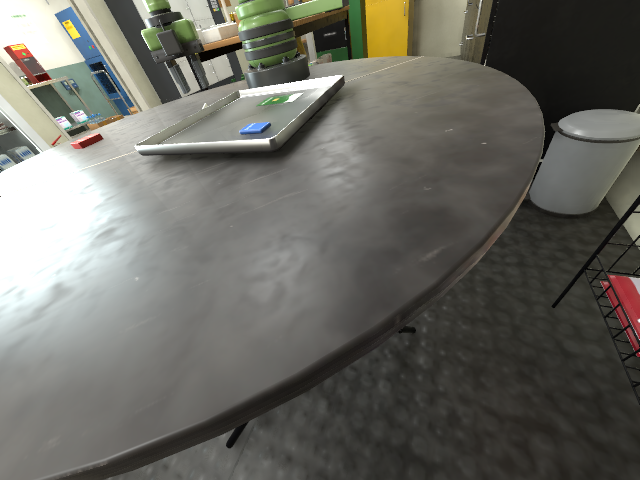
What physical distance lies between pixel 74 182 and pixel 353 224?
48.3cm

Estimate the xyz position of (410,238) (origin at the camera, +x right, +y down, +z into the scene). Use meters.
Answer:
(0.062, -0.001, 0.170)

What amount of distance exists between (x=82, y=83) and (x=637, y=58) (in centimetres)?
773.7

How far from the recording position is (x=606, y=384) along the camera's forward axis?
0.660 metres

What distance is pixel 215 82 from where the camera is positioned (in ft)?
11.288

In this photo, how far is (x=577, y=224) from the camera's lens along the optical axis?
1053 millimetres

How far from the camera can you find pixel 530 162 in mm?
206

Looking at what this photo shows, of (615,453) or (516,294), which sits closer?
(615,453)

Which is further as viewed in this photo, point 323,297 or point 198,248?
point 198,248

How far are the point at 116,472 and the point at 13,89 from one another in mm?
3481

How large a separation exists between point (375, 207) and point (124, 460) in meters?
0.204

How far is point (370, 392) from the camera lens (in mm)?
752

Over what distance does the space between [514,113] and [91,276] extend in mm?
451

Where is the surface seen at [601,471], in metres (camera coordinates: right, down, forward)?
(0.631, 0.519, 0.555)

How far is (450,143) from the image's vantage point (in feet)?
0.839

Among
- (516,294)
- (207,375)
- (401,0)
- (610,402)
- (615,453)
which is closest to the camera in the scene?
(207,375)

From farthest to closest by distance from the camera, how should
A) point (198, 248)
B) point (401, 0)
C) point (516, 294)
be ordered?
point (401, 0), point (516, 294), point (198, 248)

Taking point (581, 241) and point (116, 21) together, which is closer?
point (581, 241)

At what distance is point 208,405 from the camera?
117 mm

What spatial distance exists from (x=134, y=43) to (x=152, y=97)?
532 mm

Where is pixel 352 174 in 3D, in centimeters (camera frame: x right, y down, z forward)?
(3.3, -6.6, 24.9)

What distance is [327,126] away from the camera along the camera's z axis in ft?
1.196

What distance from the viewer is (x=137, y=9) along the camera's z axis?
250.3 cm
